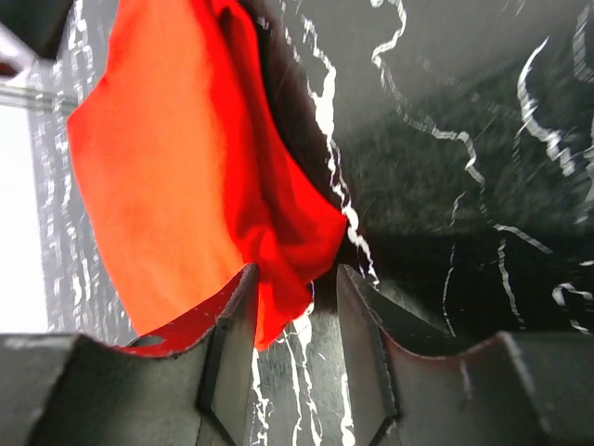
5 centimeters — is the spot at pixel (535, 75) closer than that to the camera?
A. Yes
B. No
B.

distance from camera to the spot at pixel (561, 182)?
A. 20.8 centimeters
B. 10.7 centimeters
B.

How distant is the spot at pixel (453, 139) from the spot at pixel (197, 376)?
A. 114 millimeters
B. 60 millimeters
A.

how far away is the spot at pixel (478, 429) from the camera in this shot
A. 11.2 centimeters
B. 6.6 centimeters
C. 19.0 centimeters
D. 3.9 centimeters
D.

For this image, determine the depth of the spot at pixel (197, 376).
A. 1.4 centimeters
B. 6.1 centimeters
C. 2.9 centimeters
B.

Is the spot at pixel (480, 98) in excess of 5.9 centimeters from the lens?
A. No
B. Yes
B.

